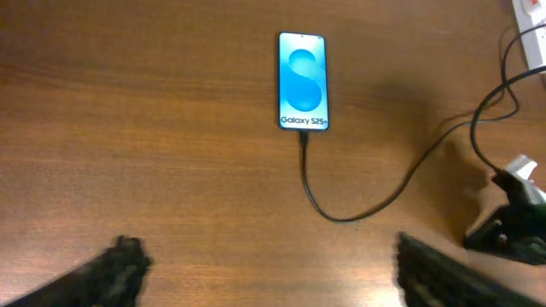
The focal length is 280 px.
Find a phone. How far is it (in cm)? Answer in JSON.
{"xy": [302, 47], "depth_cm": 43.1}
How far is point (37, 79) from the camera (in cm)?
36.1
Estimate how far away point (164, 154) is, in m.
0.369
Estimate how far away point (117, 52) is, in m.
0.387
